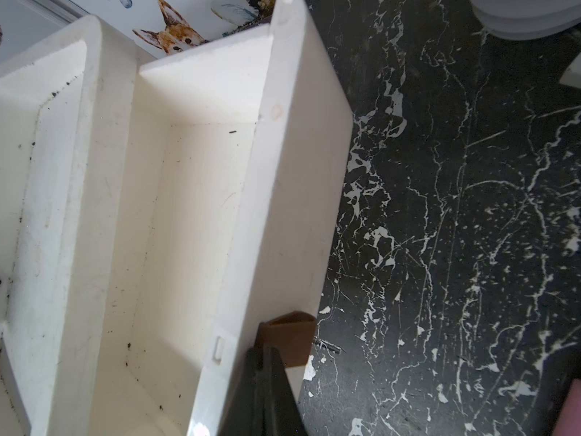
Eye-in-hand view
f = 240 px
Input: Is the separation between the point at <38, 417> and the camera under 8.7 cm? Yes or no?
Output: No.
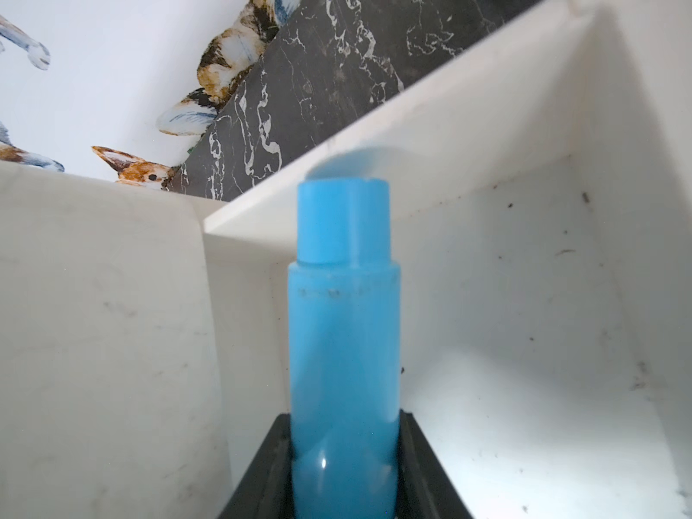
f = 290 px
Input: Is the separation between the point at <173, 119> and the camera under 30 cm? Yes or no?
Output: No.
